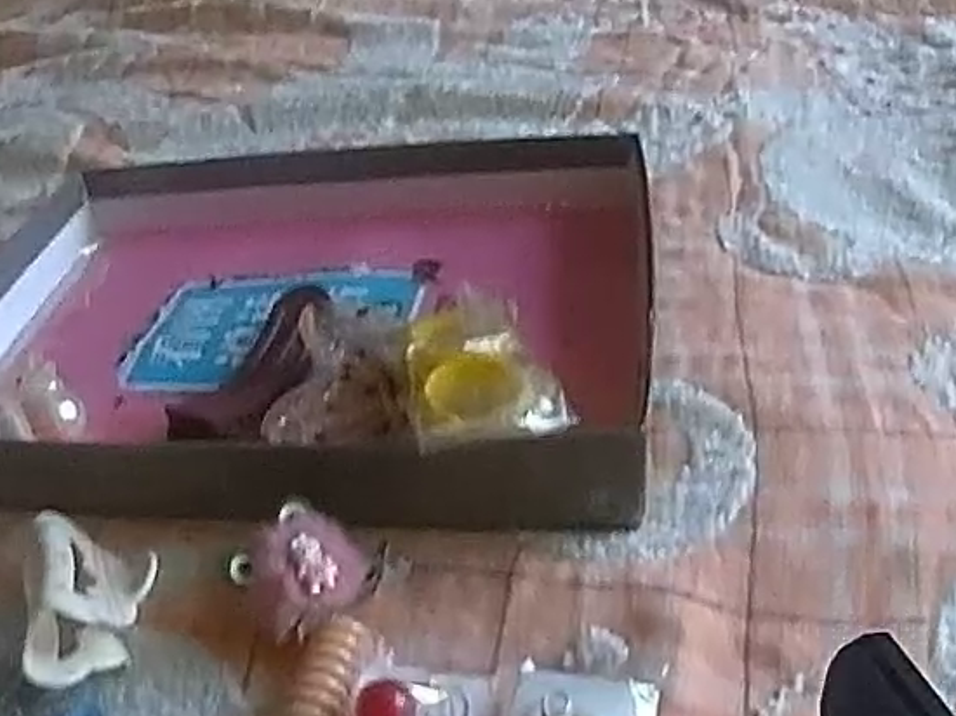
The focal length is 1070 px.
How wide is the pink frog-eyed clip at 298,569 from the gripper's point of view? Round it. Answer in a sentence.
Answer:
To grasp the pink frog-eyed clip at 298,569, the gripper must open about 0.04 meters.
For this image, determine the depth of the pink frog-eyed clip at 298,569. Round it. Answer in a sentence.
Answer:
The distance between the lens and the pink frog-eyed clip at 298,569 is 0.31 meters.
